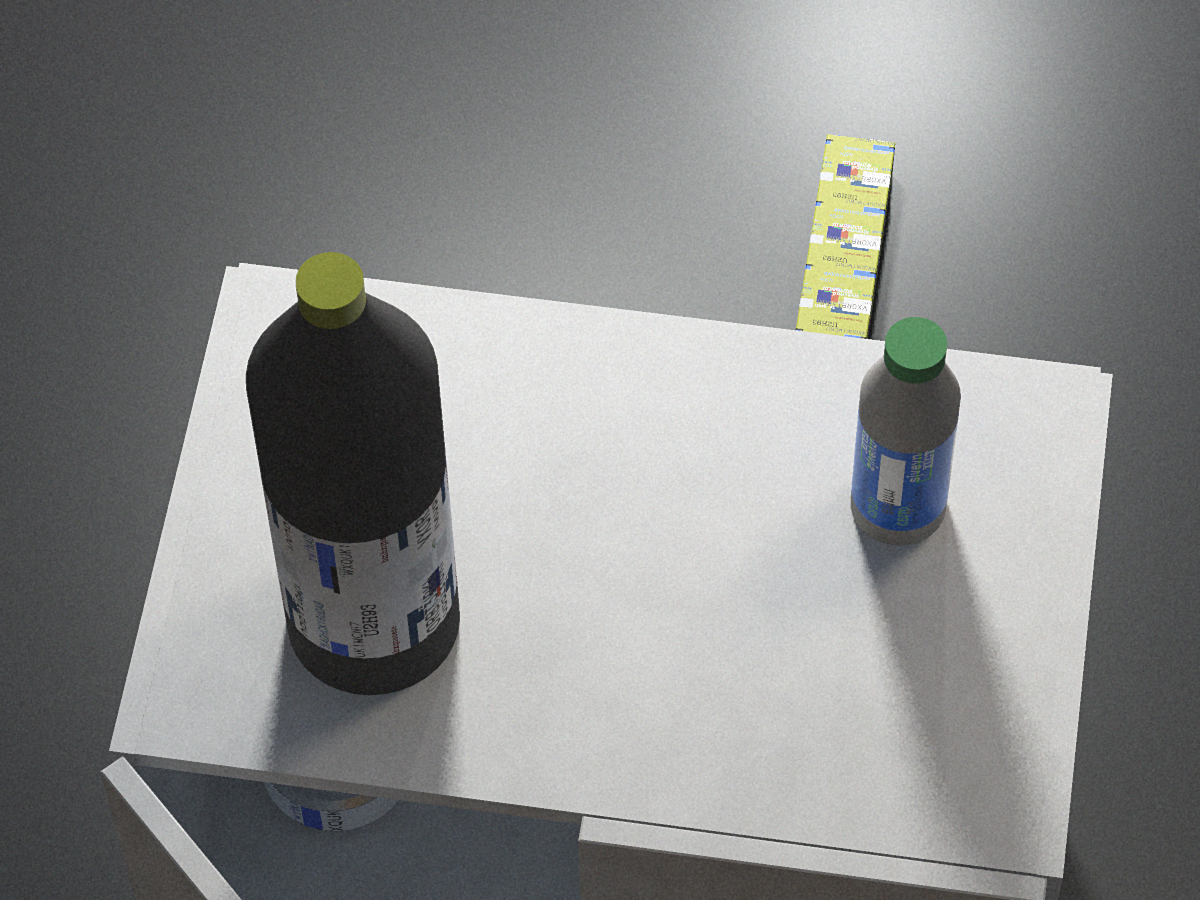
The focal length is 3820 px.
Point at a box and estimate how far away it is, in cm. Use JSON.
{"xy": [846, 237], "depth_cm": 257.9}
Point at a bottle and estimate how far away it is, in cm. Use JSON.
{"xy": [905, 436], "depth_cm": 186.6}
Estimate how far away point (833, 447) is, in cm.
198.8
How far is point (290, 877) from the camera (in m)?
2.118
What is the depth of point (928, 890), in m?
1.862
